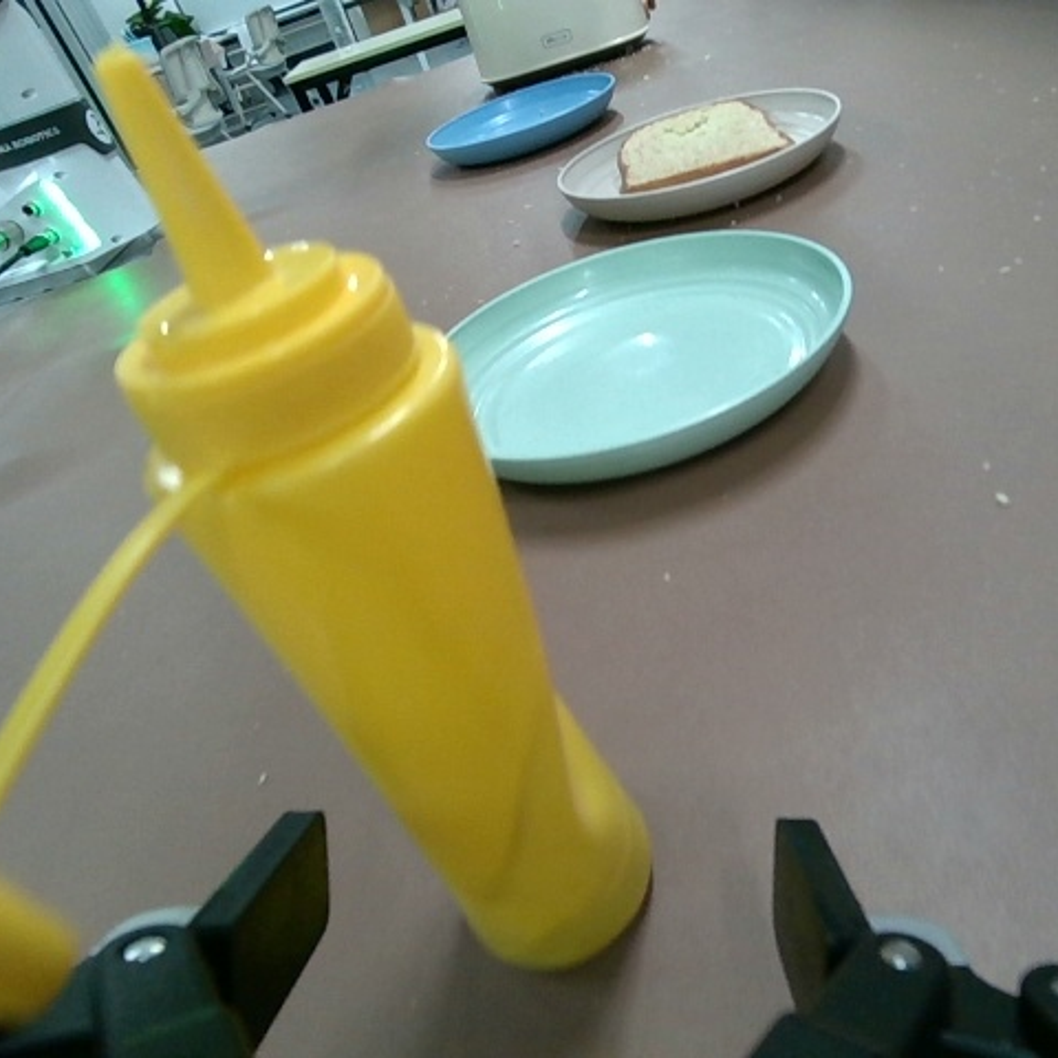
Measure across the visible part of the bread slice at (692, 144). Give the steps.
True span ≈ 10.9 cm
Edges: (618, 166), (771, 122)
Apparent span = √((771 - 618)² + (166 - 122)²) = 159 px
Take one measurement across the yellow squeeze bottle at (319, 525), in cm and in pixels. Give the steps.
True span ≈ 4.2 cm
Edges: (229, 592), (471, 415)
Apparent span = √((471 - 229)² + (592 - 415)²) = 300 px
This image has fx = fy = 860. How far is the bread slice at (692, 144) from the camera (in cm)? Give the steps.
Depth = focal length × true span / apparent span = 860 × 10.9 / 159 = 59.0 cm
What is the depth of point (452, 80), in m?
1.327
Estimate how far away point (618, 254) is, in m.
0.454
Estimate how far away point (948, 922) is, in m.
0.172
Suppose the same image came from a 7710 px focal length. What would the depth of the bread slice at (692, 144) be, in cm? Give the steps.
Depth = focal length × true span / apparent span = 7710 × 10.9 / 159 = 528.5 cm
